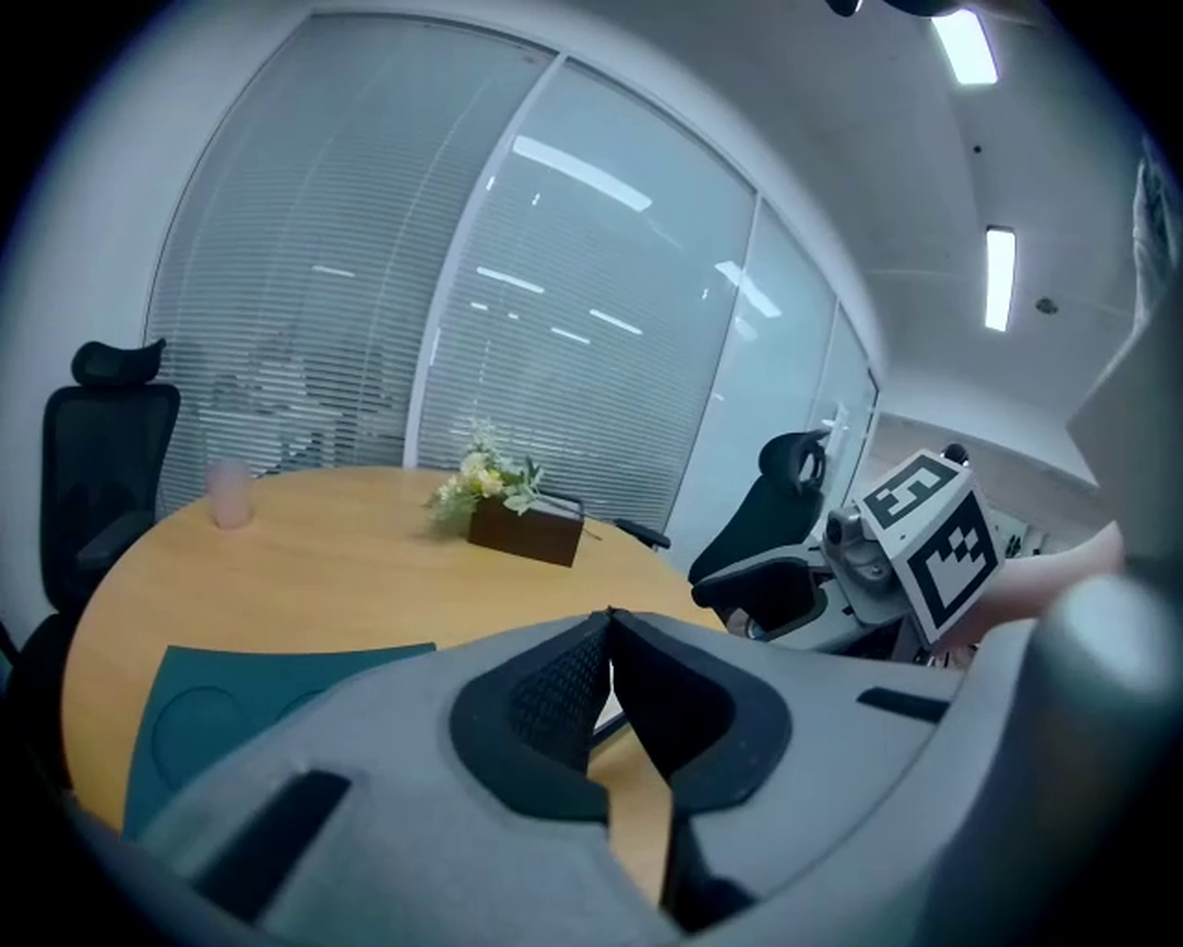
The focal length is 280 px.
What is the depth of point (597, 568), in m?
0.527
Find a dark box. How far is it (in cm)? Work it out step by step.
Pixel: (548, 531)
Endpoints: (476, 512), (579, 536)
Span in the image = √((579 - 476)² + (536 - 512)²) = 106 px
Real span ≈ 18.6 cm
Depth = focal length × real span / span in the image = 280 × 18.6 / 106 = 49.1 cm
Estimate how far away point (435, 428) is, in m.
0.754
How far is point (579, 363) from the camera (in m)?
0.886
